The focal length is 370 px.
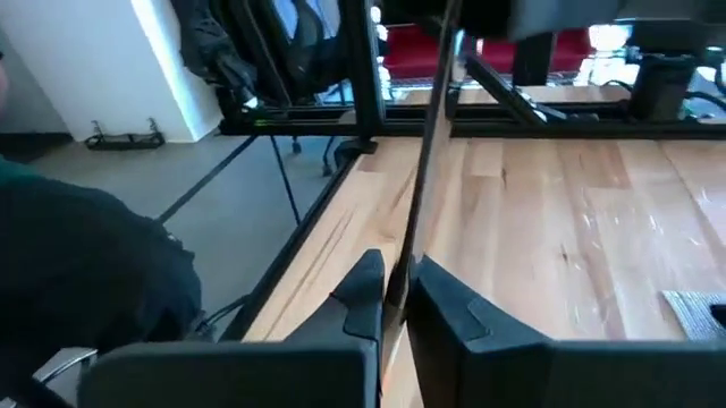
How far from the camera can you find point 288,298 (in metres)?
0.321

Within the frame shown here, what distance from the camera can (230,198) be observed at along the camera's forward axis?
6.492 ft

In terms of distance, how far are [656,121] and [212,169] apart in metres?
2.251

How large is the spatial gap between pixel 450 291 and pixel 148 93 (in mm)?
3017

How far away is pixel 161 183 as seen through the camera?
7.344 ft

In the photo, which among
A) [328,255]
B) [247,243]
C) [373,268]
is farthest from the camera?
[247,243]

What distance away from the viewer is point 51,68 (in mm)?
2653

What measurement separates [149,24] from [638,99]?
2.718 metres

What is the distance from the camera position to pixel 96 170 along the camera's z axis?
8.329 feet

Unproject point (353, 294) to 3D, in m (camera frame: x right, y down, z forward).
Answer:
(-0.002, 0.018, 0.075)

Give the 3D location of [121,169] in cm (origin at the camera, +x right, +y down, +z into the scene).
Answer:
(-165.7, -24.0, 249.6)

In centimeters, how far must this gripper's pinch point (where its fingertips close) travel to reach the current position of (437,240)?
25.3

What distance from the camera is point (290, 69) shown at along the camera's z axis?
2124 millimetres

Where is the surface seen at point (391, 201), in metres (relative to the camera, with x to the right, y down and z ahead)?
(0.031, -0.004, 0.417)

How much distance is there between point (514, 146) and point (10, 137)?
15.090 ft

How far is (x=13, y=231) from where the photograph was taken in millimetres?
487

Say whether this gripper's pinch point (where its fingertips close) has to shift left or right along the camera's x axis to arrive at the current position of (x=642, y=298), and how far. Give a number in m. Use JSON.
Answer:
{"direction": "right", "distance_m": 0.196}

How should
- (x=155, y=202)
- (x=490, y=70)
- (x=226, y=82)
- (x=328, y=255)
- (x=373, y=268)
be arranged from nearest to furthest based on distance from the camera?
(x=373, y=268)
(x=328, y=255)
(x=490, y=70)
(x=226, y=82)
(x=155, y=202)

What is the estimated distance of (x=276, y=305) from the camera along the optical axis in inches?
12.44

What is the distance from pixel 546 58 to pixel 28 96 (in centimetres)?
381.3

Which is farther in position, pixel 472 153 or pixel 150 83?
pixel 150 83

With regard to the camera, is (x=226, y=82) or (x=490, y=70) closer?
(x=490, y=70)

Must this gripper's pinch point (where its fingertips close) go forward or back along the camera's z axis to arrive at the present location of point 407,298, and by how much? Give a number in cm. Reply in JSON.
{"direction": "back", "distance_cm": 2.3}

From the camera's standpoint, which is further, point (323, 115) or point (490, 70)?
point (323, 115)

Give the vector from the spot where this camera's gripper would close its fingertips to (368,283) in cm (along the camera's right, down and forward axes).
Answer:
(-1.0, -0.1, -2.9)

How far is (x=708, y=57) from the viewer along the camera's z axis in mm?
386

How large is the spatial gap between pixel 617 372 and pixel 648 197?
41.5 centimetres
